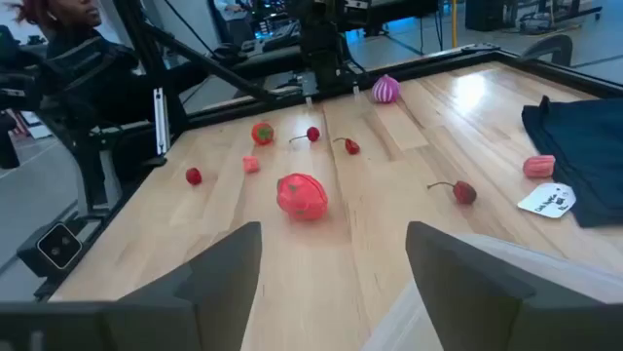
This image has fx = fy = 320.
1. If this photo were converted to a disparity image with closer points shown lighter, which would be darker, the red cherry located at (193,175) or the white tag located at (550,200)? Answer in JSON.
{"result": "the red cherry"}
2. If you had to nudge the red cherry located at (193,175) into the gripper's reach, which direction, left or right, in the camera frame would you nudge it? Answer in JSON.
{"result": "right"}
3. If the camera swivels sideways, in which direction, right or left, is the red cherry located at (193,175) lost before it is ever centred? Answer in JSON.
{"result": "right"}
4. If a laser pointer held at the white tag located at (550,200) put its dot on the toy fruit located at (302,195), in which direction across the image was it shining, left or right? Answer in JSON.
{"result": "left"}
5. Which of the toy fruit located at (302,195) or the red cherry located at (193,175) could the wrist camera touch with a shorter straight move? Answer in JSON.
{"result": "the toy fruit"}
